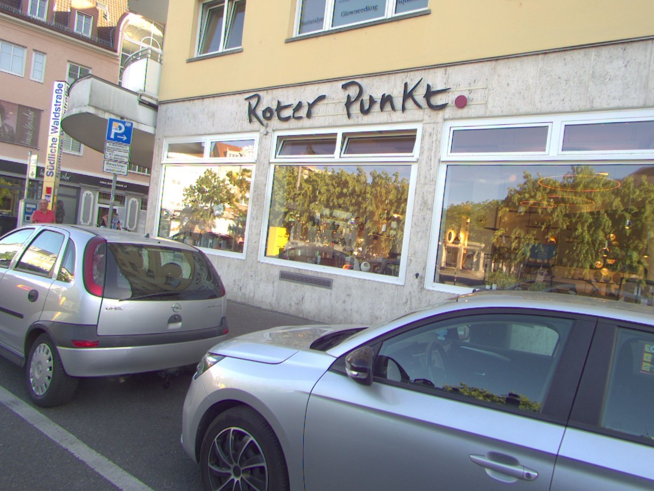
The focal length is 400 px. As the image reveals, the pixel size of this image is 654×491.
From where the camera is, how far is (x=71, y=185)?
24.7 metres

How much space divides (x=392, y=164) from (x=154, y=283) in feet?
14.4

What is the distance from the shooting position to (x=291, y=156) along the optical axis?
26.6ft

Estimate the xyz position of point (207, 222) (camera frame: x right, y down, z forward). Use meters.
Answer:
(-2.81, -0.52, 9.73)

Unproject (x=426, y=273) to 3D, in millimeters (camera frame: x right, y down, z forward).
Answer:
(1577, 422, 6292)

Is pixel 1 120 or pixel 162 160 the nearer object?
pixel 162 160

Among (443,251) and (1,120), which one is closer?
(443,251)

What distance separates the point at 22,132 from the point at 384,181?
21714 mm

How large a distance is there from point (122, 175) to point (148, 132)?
10.4 ft

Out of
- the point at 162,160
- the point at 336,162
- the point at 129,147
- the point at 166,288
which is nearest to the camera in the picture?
the point at 166,288

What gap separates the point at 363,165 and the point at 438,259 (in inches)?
82.3

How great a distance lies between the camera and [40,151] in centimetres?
2382

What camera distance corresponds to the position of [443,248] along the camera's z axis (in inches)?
261

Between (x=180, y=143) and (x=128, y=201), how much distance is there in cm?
1854

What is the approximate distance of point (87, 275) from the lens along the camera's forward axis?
11.0 feet

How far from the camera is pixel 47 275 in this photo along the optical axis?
11.7 feet

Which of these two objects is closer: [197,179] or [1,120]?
[197,179]

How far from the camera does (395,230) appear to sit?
27.4 m

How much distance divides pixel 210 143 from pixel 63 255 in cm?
629

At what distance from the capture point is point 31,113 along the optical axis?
23.6 meters

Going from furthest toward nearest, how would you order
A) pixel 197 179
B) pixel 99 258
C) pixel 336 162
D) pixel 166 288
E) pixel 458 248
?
pixel 458 248, pixel 197 179, pixel 336 162, pixel 166 288, pixel 99 258

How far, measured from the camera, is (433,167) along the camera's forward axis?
6353mm

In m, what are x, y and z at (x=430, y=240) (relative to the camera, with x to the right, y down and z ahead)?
(1.65, -0.07, 6.32)
